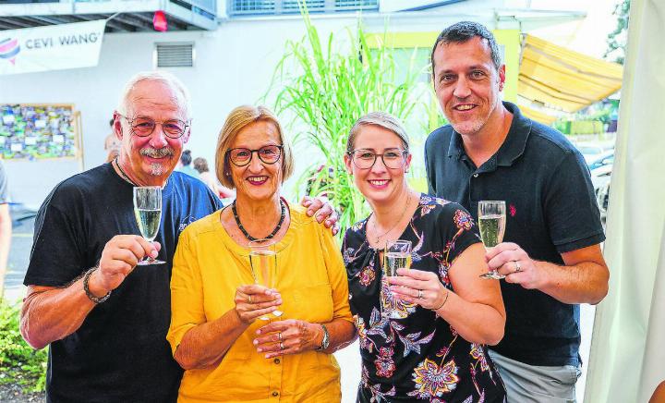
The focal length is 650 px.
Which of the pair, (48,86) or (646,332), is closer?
(646,332)

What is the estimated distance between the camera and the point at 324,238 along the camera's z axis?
220cm

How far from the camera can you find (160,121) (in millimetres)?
2217

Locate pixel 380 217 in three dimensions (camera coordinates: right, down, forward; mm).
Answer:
(156, 53, 2135)

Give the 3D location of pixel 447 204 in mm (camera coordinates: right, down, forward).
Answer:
(362, 10, 2045)

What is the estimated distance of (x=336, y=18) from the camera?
9508mm

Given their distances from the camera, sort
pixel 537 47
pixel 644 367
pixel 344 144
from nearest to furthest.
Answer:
pixel 644 367
pixel 344 144
pixel 537 47

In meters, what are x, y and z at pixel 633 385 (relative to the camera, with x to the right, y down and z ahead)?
(1.03, 0.63, 2.22)

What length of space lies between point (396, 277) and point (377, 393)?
1.47 ft

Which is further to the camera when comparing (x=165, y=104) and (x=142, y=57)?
(x=142, y=57)

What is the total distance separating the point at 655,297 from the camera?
6.48 feet

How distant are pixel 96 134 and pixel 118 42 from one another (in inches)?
62.9

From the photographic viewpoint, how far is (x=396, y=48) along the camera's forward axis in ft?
21.9

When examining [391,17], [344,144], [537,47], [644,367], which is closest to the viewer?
[644,367]

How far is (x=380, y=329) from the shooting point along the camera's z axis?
199 cm

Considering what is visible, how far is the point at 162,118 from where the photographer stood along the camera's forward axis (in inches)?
87.4

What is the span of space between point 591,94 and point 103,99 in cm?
1055

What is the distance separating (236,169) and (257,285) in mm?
473

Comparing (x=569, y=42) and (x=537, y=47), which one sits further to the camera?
(x=569, y=42)

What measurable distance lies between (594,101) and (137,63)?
1094cm

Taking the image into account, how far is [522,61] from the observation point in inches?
496

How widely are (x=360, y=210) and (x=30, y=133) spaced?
349 inches

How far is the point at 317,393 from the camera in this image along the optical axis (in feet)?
6.81
